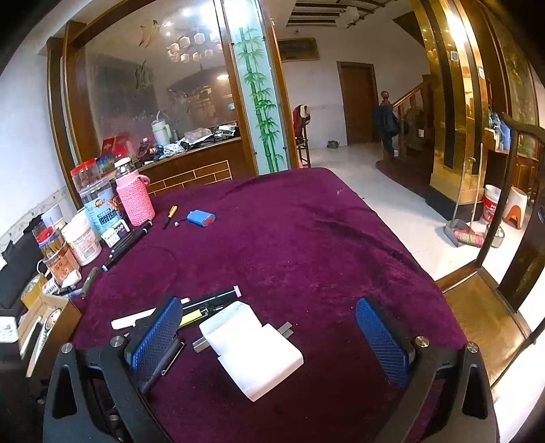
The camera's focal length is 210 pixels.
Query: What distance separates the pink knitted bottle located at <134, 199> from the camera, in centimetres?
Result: ~45.1 centimetres.
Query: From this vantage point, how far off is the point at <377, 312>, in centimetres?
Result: ~8.6 centimetres.
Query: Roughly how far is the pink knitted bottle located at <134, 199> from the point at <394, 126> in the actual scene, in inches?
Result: ~119.2 inches.
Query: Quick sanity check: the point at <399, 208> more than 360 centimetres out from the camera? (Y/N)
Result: N.
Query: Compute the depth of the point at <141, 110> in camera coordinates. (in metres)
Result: ~1.035 metres.
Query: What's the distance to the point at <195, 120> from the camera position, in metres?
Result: ~1.128 metres.
